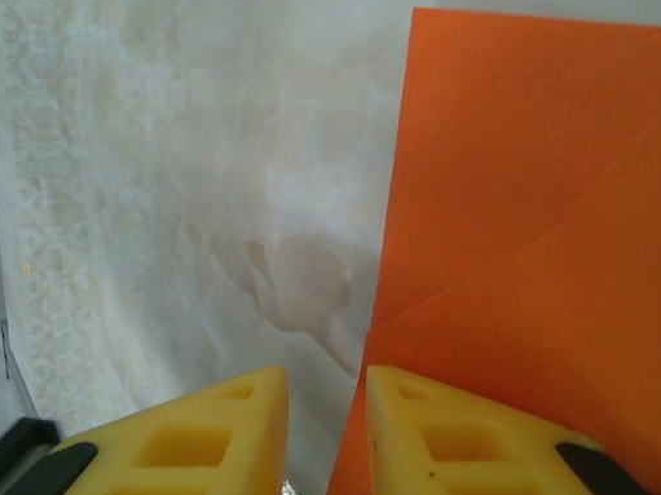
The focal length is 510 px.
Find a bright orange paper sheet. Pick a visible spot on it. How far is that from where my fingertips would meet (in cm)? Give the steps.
Where the fingertips would meet: at (329, 390), depth ≈ 9.3 cm
Bright orange paper sheet: at (560, 282), depth ≈ 6.7 cm
Ahead = object depth − fingertip depth = 6.7 − 9.3 = -2.6 cm
Right of the fingertips ≈ 3.0 cm
Down from the fingertips ≈ -2.4 cm
Distance = √(ahead² + right² + down²) = √((-2.6)² + 3.0² + (-2.4)²) = 4.6 cm
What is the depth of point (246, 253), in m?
0.13
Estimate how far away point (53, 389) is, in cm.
37.7
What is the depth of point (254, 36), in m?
0.12
